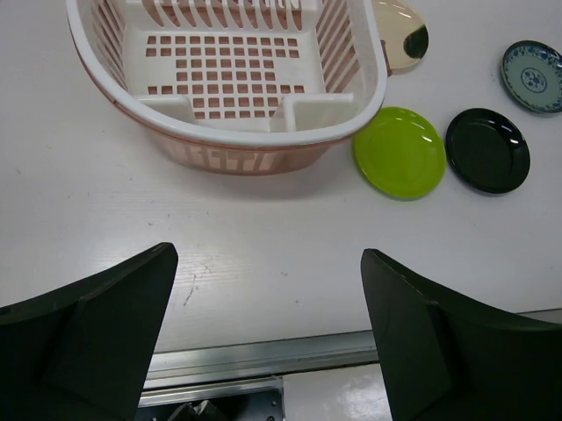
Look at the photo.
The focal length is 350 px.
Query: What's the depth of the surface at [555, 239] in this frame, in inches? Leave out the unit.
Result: 21.6
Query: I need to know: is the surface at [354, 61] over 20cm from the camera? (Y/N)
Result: Y
